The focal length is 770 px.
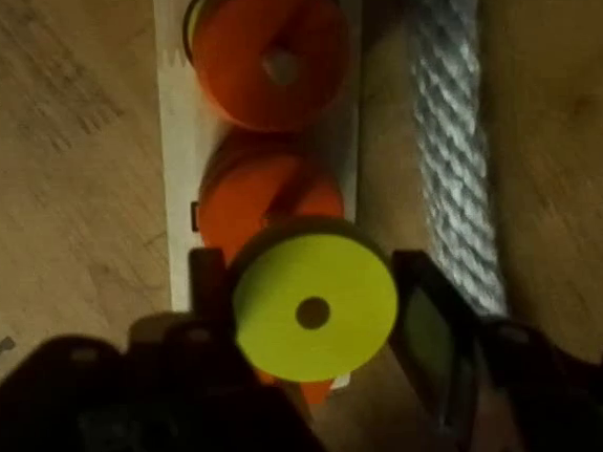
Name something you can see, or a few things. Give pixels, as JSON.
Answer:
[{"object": "yellow ring", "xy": [348, 300]}]

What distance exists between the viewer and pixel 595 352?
27.2 cm

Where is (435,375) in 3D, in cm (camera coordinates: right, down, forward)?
(2.4, 2.7, 14.8)

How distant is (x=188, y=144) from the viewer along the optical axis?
0.662 ft

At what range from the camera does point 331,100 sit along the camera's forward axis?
0.612 ft

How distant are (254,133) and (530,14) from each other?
8.7cm

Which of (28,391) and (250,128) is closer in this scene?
(28,391)

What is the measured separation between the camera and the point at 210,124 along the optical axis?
0.645 feet

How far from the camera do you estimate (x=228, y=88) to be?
17.8 cm

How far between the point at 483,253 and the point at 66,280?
0.122 m

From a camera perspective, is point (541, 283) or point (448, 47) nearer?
point (448, 47)

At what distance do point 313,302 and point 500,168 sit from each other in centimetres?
10.0

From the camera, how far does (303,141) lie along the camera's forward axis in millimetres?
203

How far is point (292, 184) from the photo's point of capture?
0.623 feet

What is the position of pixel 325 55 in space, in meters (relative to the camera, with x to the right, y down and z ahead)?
(0.005, -0.040, 0.181)

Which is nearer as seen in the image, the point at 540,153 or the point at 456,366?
the point at 456,366

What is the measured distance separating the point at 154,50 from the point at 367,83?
6.0cm

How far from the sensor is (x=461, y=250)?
0.231 metres
